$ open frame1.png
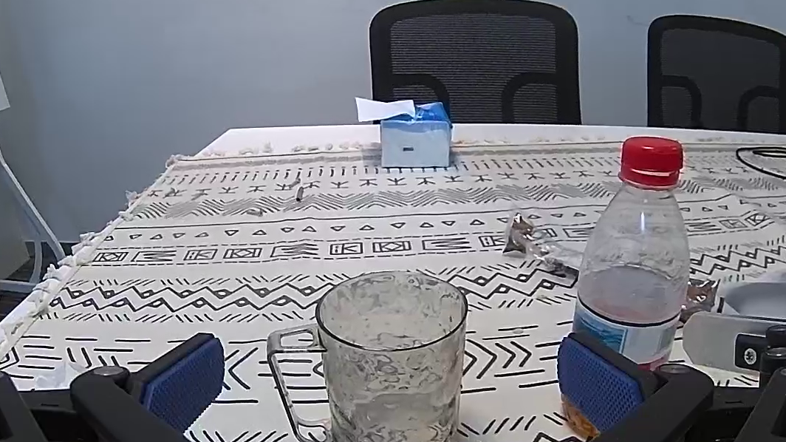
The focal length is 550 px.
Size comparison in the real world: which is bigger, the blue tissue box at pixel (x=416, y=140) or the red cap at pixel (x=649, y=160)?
the blue tissue box
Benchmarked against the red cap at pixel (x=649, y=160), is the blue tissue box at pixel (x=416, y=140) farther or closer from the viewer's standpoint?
farther
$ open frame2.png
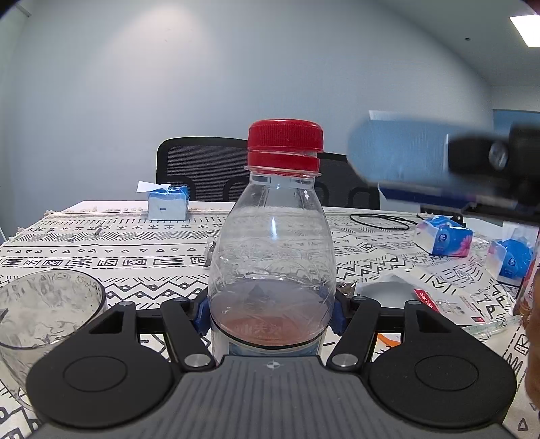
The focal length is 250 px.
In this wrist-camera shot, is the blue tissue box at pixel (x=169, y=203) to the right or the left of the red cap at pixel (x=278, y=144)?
left
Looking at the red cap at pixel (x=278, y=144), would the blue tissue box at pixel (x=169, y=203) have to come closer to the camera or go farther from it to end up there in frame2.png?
closer
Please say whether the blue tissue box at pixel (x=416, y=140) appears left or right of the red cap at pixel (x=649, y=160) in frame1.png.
left
